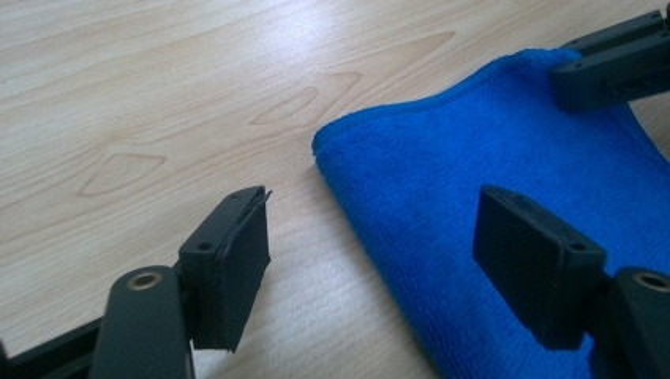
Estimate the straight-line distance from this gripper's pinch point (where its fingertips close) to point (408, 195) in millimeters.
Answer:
22

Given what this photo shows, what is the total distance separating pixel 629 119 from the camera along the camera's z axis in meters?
0.163

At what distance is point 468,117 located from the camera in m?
0.158

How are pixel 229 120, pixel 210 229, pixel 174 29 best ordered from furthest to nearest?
pixel 174 29 > pixel 229 120 > pixel 210 229

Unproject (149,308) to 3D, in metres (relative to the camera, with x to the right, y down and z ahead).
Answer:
(-0.031, 0.020, 0.057)

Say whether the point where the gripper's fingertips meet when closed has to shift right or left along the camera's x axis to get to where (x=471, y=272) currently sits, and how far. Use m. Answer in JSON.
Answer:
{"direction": "right", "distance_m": 0.033}

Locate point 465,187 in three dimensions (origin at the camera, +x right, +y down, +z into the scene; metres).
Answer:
(0.052, -0.001, 0.137)

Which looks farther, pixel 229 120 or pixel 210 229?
pixel 229 120

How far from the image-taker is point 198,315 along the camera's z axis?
68mm

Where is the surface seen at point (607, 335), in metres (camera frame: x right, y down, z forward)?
(0.049, 0.026, 0.061)

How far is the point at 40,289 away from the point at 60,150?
54 mm

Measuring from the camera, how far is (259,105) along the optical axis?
6.08 inches

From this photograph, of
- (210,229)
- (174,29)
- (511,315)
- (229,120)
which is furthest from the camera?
(174,29)

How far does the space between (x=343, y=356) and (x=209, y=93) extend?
0.122 metres

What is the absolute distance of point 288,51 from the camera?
0.174 meters

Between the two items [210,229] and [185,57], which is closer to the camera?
[210,229]

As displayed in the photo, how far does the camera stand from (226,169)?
0.136m

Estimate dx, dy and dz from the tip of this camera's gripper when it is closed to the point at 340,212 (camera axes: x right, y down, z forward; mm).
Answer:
(-8, 1, 20)

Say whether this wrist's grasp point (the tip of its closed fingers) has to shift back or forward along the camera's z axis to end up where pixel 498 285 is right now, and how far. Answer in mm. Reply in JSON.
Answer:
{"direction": "back", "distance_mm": 27}

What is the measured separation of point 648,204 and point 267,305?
0.541ft

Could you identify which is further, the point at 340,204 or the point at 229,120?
the point at 229,120

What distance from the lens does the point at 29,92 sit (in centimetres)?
14.2

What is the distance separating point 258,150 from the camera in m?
0.142

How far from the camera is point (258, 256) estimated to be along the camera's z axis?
8.9cm

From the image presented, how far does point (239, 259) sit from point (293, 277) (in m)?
0.046

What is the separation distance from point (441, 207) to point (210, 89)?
0.113 m

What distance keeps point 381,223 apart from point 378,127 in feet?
0.124
